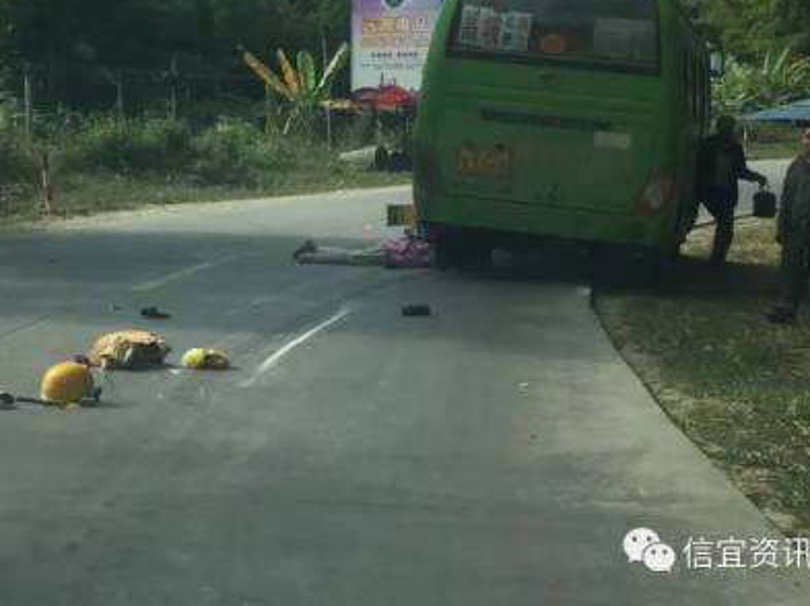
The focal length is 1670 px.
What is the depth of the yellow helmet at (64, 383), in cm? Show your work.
Edge pixels: (39, 386), (95, 385)
Actual size ≈ 32.5 cm
Size in the image = √((95 - 39)² + (386 - 385)²) = 56 px
Distance from the camera = focal length × actual size / size in the image = 1670 × 32.5 / 56 = 969.2 cm
